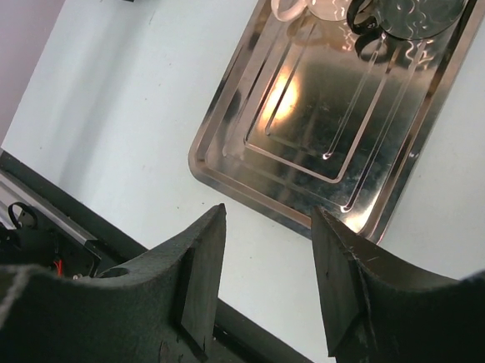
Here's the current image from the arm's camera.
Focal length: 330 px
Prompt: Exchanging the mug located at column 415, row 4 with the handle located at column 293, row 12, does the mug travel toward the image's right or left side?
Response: left

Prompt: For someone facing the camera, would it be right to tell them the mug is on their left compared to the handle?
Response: yes

